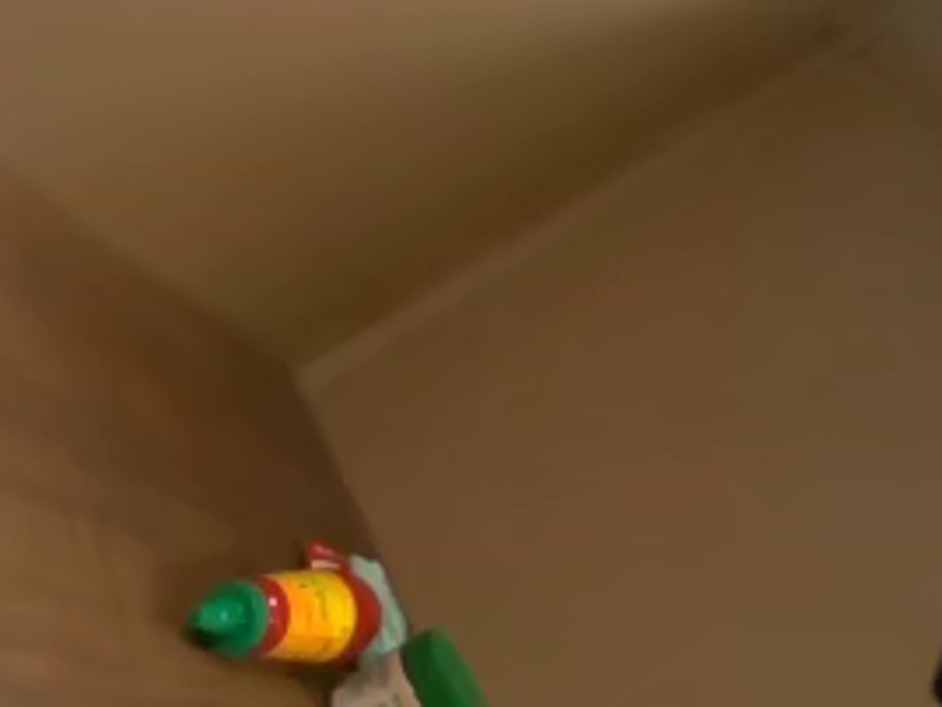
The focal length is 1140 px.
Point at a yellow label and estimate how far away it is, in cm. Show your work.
Pixel: (320, 596)
Edge pixels: (311, 572), (311, 659)
Apparent size = 659 - 572 = 87 px
True size ≈ 5.2 cm
Depth = focal length · true size / apparent size = 1140 · 5.2 / 87 = 68.1 cm
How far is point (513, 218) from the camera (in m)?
1.12
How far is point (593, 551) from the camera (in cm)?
103.1
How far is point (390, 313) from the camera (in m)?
1.15
